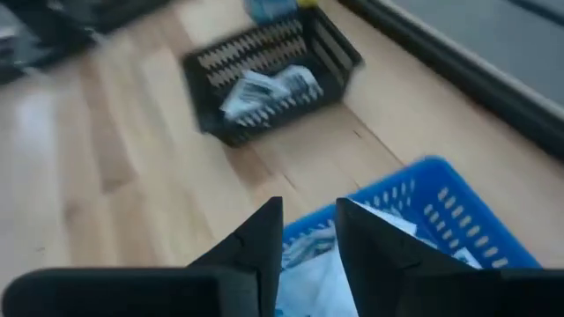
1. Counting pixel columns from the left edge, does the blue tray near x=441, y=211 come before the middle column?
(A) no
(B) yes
A
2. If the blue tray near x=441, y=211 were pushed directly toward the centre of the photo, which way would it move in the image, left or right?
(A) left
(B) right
A
